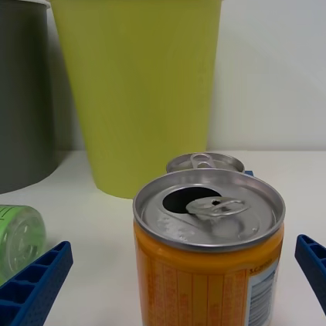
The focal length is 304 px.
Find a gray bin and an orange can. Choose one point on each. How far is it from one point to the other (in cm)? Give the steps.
Gray bin: at (22, 92), depth ≈ 37.0 cm
Orange can: at (206, 283), depth ≈ 8.6 cm
Gap in the image plane ≈ 23.6 cm
Depth gap = 37.0 - 8.6 = 28.4 cm
Total distance = √(gap in the image plane² + depth gap²) = √(23.6² + 28.4²) = 36.9 cm
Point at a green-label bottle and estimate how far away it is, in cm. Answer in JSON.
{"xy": [16, 236], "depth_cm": 22.7}
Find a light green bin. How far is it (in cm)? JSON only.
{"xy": [138, 84], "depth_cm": 31.2}
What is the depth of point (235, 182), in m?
0.12
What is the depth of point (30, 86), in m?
0.38
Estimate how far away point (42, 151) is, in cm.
42.3
